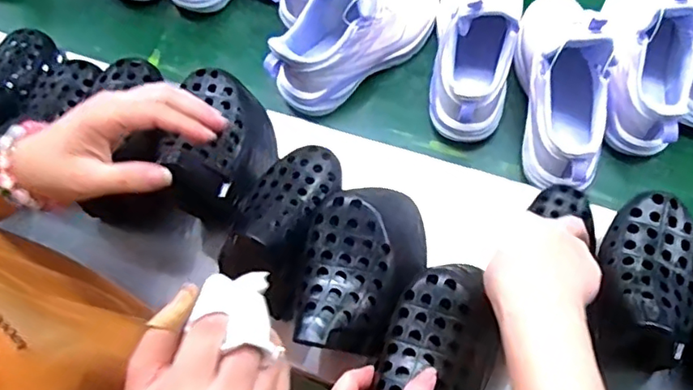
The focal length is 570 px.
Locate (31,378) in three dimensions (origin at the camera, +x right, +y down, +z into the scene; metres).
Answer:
(-0.165, 0.097, 0.320)

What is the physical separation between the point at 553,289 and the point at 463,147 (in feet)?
0.919

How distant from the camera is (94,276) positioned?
47.7 centimetres

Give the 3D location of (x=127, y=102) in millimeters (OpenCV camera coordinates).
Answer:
(-133, -57, 373)

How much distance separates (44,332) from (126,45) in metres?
0.447

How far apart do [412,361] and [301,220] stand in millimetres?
141

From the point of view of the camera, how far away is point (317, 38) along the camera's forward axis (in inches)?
23.36

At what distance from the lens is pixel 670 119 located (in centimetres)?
48.6

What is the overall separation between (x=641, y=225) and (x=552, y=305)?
0.138m

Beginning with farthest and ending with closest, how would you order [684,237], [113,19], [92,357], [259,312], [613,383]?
1. [113,19]
2. [613,383]
3. [684,237]
4. [92,357]
5. [259,312]

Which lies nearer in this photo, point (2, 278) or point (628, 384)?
point (2, 278)

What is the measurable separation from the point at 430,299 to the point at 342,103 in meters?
0.288

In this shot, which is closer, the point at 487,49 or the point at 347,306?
the point at 347,306

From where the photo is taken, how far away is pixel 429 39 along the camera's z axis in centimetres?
62.4

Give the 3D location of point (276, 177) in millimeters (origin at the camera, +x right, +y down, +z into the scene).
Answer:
(-56, -14, 478)

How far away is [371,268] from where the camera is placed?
41.7cm

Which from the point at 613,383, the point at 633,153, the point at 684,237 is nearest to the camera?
the point at 684,237

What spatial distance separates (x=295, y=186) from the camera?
47.0cm

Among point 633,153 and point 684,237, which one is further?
point 633,153

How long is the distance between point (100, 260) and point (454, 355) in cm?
39.8

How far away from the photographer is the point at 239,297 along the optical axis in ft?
1.015

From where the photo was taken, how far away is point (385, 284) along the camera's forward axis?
421 millimetres

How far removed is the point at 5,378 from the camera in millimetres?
310
